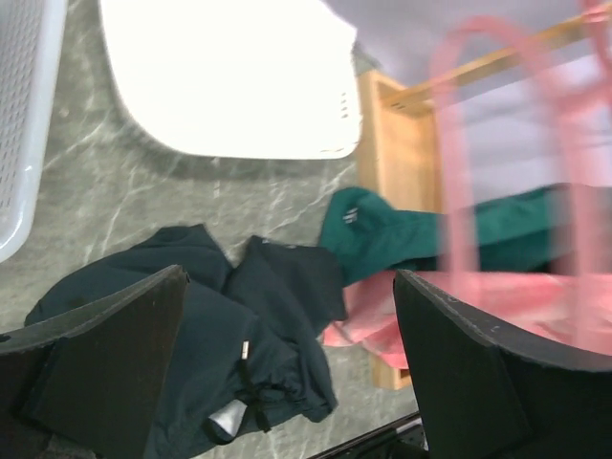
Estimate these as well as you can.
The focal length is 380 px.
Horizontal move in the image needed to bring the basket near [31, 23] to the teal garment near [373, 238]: right.
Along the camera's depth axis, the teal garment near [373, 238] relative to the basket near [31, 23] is farther.
